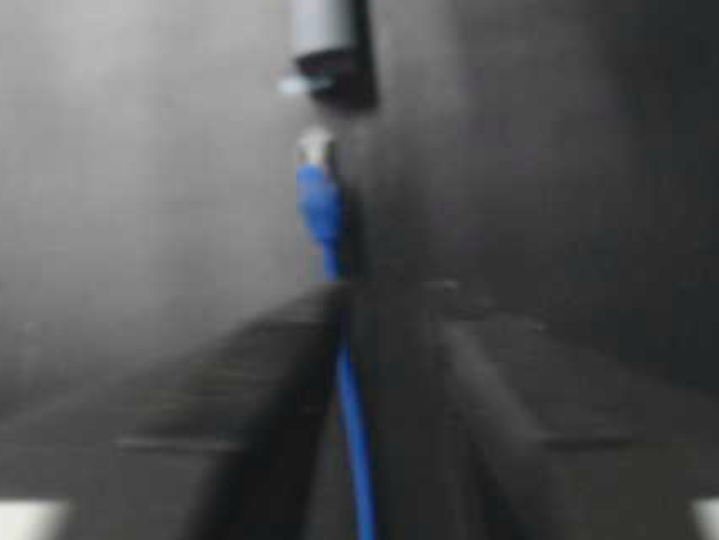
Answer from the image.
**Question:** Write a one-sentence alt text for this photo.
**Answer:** A blurry view from above a dark gripper shows a blue cable with a clear-tipped connector pointing toward a grey object on a dark surface.

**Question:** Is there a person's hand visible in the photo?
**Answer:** No, there isn't.

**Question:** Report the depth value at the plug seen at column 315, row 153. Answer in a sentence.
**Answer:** Along the camera's viewing axis, the plug seen at column 315, row 153 is 13 inches out.

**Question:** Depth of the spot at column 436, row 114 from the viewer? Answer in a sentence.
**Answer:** The spot at column 436, row 114 sits 14 inches from the camera.

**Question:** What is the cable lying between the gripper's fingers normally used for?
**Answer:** Connecting devices to a network

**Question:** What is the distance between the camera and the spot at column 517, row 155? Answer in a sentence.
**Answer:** In camera coordinates, the spot at column 517, row 155 has a depth of 14 inches.

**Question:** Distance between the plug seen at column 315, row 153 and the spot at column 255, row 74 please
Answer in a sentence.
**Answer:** The segment joining the plug seen at column 315, row 153 and the spot at column 255, row 74 has a length of 2 inches.

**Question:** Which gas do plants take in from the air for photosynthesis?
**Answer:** Carbon dioxide

